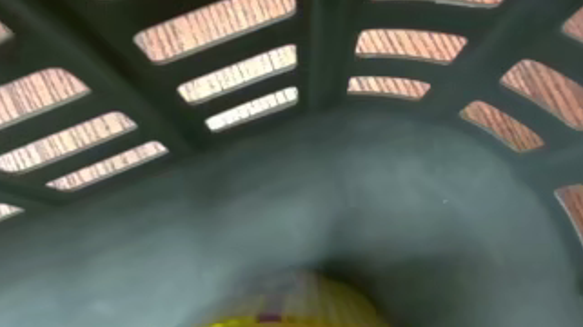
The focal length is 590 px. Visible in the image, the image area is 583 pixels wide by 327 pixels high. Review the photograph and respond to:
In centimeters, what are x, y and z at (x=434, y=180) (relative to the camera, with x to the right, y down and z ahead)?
(3.5, 0.4, 14.5)

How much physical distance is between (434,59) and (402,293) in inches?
2.54

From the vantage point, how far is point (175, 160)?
13.7cm

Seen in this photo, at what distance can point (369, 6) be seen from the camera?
89 mm

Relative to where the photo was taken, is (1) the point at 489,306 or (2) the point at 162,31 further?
(1) the point at 489,306

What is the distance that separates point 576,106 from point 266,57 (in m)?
0.052

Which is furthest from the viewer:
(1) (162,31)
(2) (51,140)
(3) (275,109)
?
(3) (275,109)

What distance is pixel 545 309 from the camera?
0.463ft

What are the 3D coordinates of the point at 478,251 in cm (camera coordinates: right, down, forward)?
(4.5, 2.1, 14.5)

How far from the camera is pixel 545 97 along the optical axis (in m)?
0.103

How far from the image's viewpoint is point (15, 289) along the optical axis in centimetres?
14.8

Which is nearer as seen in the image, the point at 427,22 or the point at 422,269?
the point at 427,22

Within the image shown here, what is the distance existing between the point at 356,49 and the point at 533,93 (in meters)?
0.031

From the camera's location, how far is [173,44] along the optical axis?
0.082 m

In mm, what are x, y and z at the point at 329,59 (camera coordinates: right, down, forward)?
(7, -19, 108)

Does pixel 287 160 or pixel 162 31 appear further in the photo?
pixel 287 160

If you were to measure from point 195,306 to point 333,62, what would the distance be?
74mm

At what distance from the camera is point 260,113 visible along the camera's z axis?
12.8 centimetres

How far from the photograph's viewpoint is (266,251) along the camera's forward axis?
14.9 cm

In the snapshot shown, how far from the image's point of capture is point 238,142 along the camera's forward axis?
14.3cm

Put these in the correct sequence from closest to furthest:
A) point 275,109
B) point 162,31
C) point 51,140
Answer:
point 162,31 < point 51,140 < point 275,109

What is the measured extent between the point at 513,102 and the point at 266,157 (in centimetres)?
5.9

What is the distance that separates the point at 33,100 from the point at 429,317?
0.349 feet
